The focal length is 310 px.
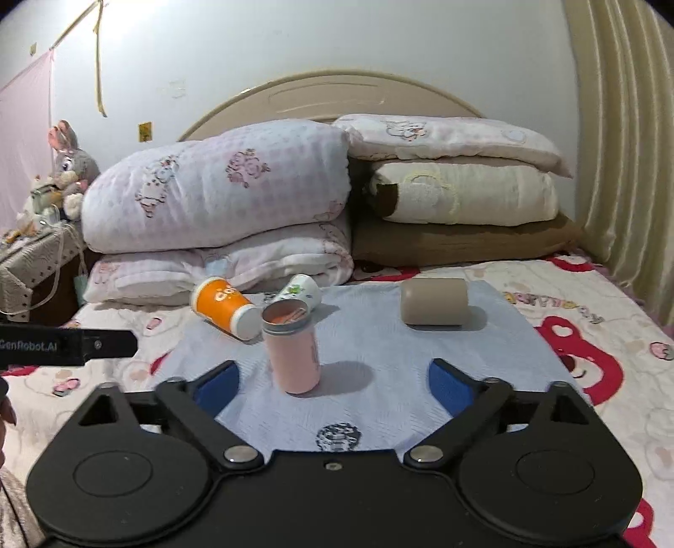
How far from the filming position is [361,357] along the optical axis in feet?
1.448

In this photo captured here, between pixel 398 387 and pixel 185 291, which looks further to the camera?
pixel 185 291

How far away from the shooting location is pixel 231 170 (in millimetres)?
529

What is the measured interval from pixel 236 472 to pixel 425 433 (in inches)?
12.21

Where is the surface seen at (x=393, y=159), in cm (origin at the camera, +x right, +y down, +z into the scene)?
(14.3, -30.8, 67.3)

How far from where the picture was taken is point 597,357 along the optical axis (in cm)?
38.4

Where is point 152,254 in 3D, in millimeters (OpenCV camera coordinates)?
(-390, -84, 603)

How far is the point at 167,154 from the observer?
58.5 cm

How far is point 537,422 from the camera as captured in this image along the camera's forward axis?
63 millimetres

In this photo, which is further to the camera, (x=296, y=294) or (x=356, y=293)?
(x=356, y=293)

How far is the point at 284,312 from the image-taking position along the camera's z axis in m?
0.366

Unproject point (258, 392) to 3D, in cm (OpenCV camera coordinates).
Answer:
(-9.6, 13.2, 39.3)

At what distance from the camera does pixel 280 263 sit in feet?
1.971

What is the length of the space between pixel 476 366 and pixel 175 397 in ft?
1.334

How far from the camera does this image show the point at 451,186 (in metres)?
0.630

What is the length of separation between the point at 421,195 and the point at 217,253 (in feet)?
1.480

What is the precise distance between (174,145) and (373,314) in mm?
620

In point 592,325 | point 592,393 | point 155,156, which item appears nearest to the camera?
point 592,393

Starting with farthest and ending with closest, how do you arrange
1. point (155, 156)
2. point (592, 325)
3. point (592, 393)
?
point (155, 156), point (592, 325), point (592, 393)

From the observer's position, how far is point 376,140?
626 mm

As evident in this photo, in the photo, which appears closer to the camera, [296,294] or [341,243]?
[296,294]

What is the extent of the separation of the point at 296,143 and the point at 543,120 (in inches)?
43.21

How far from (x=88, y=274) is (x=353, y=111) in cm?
126.4
